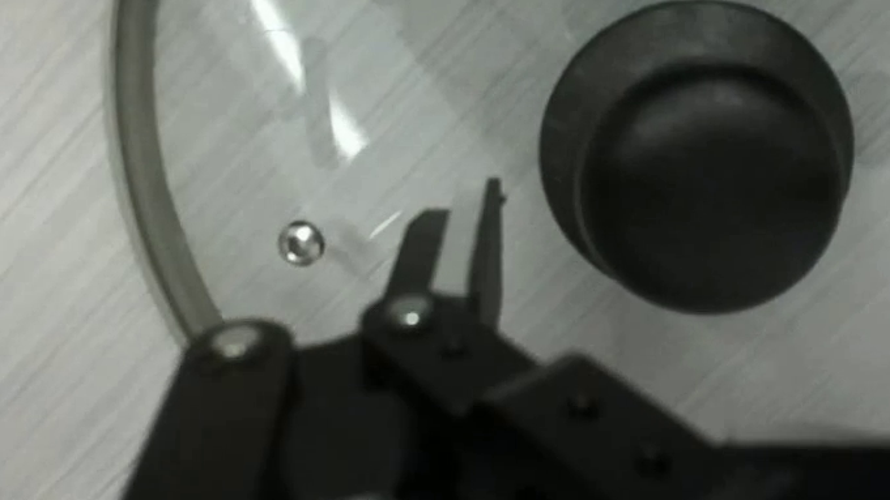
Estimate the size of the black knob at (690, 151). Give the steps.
Physical size ≈ 5.4 cm
Edges: (546, 110), (845, 196)
Apparent size = √((845 - 546)² + (196 - 110)²) = 311 px
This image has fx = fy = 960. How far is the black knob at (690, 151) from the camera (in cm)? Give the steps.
Distance from the camera = focal length × physical size / apparent size = 960 × 5.4 / 311 = 16.7 cm
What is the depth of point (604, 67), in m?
0.17
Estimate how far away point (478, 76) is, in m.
0.22
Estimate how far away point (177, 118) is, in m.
0.23
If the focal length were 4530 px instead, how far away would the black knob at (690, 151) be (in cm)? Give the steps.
Distance from the camera = focal length × physical size / apparent size = 4530 × 5.4 / 311 = 78.7 cm
